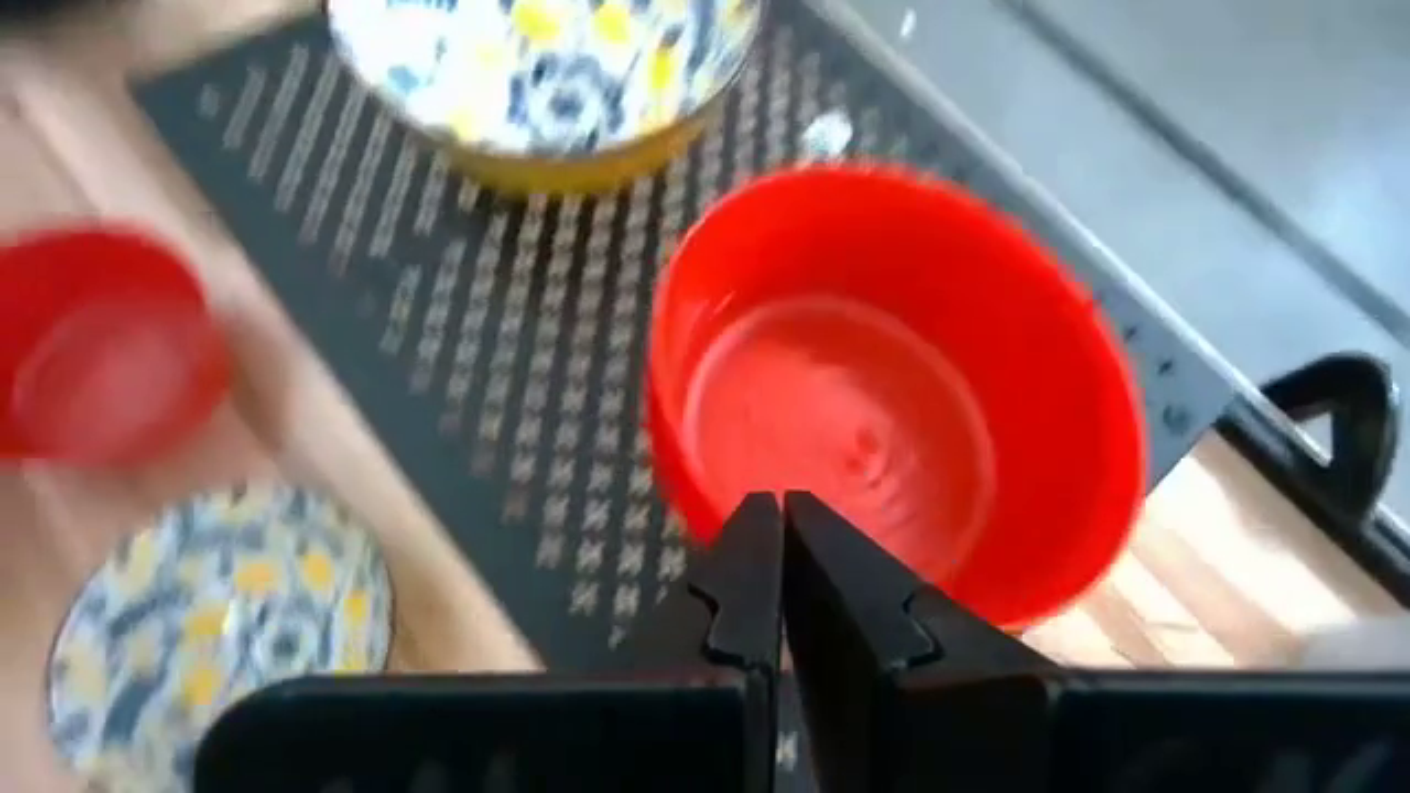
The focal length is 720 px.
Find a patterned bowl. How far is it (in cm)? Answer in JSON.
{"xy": [232, 602], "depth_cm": 31.3}
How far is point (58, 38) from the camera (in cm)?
43.3
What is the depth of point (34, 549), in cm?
32.7
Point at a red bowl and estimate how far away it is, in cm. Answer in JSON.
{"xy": [888, 373], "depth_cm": 20.8}
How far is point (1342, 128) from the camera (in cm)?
175.7
